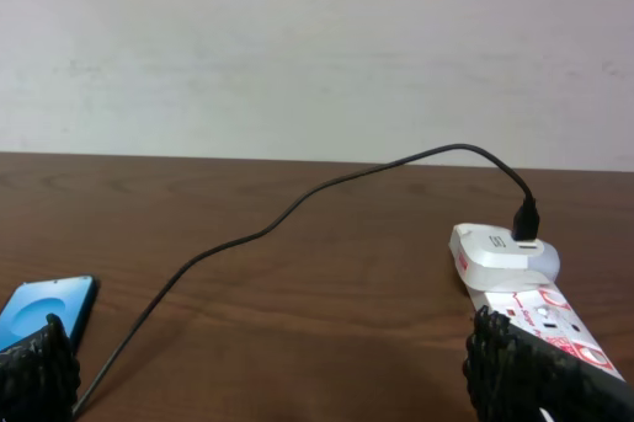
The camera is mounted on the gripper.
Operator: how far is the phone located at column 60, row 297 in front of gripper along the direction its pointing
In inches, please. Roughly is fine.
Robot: ~9 inches
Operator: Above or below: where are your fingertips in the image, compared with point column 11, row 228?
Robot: below
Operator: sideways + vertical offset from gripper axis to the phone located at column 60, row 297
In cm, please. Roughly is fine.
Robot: 18 centimetres to the left; 14 centimetres down
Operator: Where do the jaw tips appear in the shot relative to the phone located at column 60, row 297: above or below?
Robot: below
